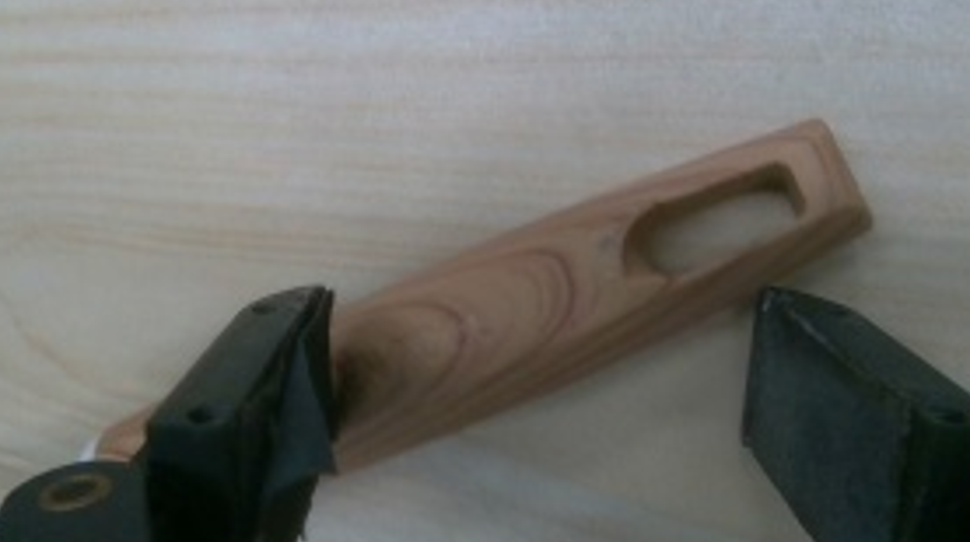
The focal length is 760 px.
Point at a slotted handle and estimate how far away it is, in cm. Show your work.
Location: (572, 288)
Opposite edges: (548, 213), (612, 361)
Size in pixels = √((612 - 548)² + (361 - 213)²) = 161 px
Real size ≈ 2.5 cm
Depth = focal length · real size / size in pixels = 760 · 2.5 / 161 = 11.8 cm
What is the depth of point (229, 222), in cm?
13.7
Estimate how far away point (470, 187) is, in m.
0.123
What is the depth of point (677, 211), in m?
0.115
